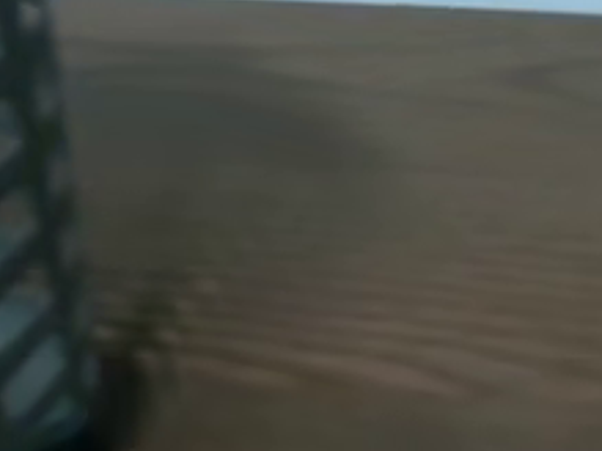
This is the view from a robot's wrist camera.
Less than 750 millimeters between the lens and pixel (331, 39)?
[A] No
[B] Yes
[B]
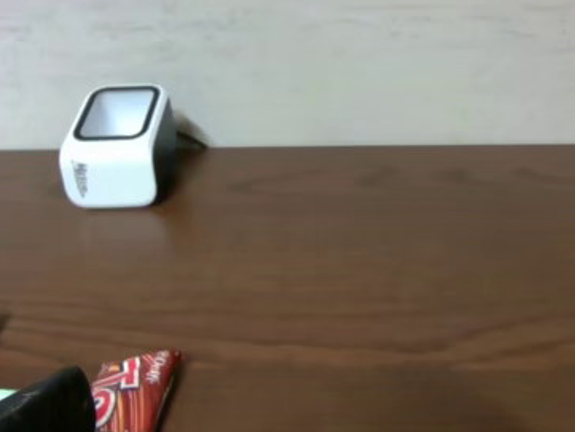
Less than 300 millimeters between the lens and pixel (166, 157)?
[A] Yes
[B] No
[B]
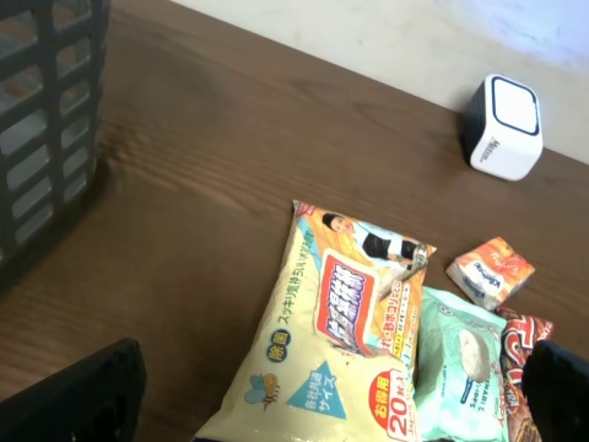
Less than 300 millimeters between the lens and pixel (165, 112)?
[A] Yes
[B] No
[B]
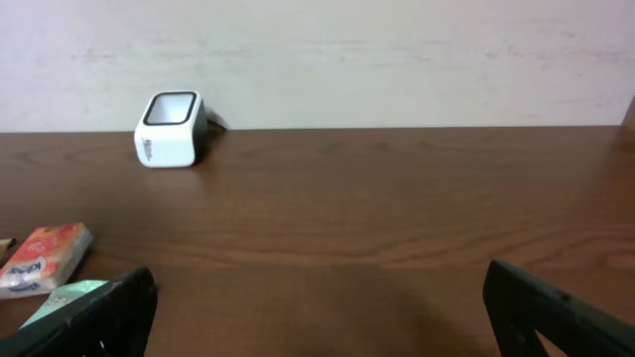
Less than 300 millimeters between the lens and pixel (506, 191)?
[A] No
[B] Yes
[A]
